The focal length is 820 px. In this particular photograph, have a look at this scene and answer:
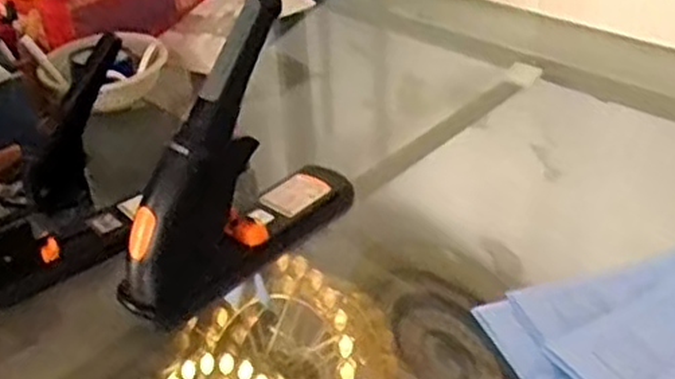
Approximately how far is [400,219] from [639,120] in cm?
65.3

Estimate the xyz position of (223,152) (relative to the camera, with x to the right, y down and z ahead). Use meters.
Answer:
(-0.131, -0.042, 0.943)

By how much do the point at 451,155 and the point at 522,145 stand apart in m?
0.16

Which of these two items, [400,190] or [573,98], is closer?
[573,98]

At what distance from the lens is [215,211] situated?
0.96m

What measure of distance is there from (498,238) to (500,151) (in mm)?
252

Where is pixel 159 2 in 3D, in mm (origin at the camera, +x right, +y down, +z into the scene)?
(-329, -346, 1515)

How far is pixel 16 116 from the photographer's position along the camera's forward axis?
1.18 metres

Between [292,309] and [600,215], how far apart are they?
71.3cm

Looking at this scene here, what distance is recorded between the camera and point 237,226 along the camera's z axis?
3.167 feet

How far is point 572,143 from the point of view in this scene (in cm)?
173.5

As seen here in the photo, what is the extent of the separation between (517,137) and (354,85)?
44.0 centimetres

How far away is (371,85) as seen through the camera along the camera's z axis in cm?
197.8

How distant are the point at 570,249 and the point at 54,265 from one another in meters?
1.25

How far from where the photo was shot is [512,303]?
0.89 meters

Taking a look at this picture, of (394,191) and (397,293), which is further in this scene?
(397,293)

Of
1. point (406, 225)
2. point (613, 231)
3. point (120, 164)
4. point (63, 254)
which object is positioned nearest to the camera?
point (63, 254)

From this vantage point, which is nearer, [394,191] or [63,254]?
[63,254]

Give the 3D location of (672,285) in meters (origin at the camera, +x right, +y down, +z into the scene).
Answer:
(0.346, 0.099, 0.851)

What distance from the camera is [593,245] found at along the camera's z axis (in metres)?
1.87

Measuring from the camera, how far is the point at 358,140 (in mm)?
2069

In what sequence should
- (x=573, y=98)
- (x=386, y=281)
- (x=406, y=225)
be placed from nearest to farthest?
(x=573, y=98), (x=406, y=225), (x=386, y=281)

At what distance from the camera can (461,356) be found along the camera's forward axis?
2.20 metres
